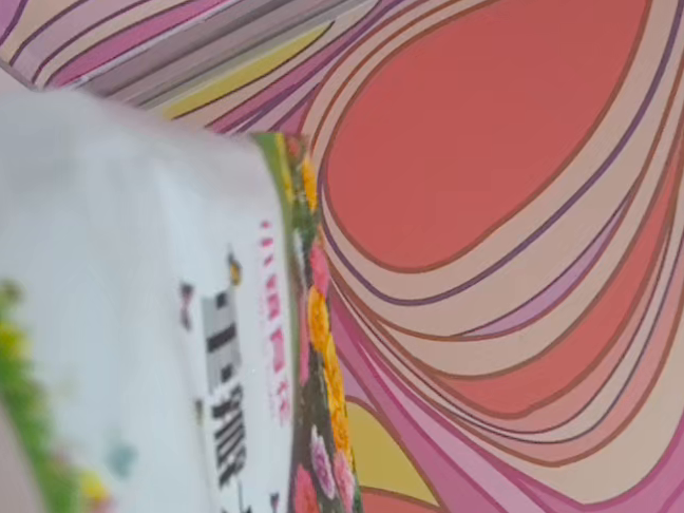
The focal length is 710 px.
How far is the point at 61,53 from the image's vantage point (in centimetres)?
55.6

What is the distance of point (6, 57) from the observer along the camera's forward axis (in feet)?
1.74

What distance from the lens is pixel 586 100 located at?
55.4 centimetres

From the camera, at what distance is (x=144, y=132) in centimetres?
8.0

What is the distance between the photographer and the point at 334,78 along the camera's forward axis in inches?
23.30

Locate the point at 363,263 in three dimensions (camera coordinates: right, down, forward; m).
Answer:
(0.012, 0.007, 0.554)

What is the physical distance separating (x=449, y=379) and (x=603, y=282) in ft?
0.39

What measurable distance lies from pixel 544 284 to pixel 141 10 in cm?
35.5

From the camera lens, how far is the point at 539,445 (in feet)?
1.66

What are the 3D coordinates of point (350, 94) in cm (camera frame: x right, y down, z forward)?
(0.2, -11.7, 58.6)

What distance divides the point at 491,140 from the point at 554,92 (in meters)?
0.05

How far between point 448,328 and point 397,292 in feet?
0.15

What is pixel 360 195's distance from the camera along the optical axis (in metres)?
0.57

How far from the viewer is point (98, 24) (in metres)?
0.55

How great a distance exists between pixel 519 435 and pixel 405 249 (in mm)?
149

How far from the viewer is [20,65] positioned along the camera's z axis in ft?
1.79

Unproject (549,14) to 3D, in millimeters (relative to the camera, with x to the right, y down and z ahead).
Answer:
(144, -161, 573)
